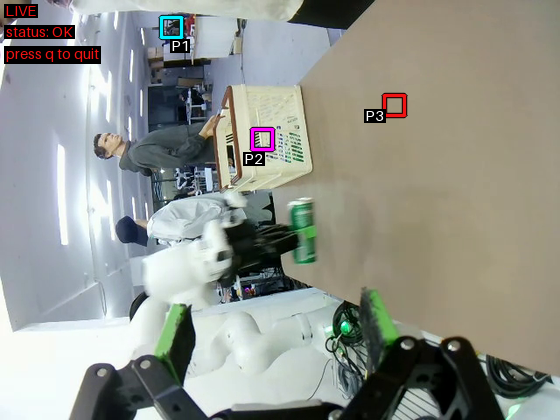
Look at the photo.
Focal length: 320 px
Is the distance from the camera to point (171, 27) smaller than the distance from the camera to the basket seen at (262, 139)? No
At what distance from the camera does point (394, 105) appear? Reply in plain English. From the viewpoint of this photo, point (394, 105) is 0.5 m away.
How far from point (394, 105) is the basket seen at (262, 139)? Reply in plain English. Between the basket seen at (262, 139) and point (394, 105), the distance is 0.4 m.
